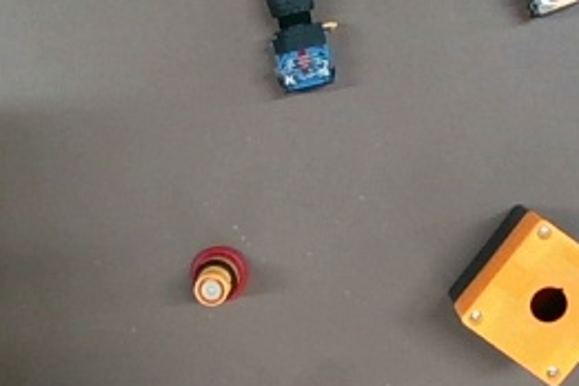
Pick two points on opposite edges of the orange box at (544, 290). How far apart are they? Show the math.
Actual size ≈ 7.6 cm
Edge pixels: (502, 350), (578, 243)
Apparent size = √((578 − 502)² + (350 − 243)²) = 131 px
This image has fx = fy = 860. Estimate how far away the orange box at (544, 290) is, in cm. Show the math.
Depth = focal length × actual size / apparent size = 860 × 7.6 / 131 = 49.9 cm
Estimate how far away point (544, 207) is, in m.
0.552
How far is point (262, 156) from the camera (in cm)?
56.4
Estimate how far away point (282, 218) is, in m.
0.570
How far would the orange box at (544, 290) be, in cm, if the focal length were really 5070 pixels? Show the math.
Depth = focal length × actual size / apparent size = 5070 × 7.6 / 131 = 294.1 cm
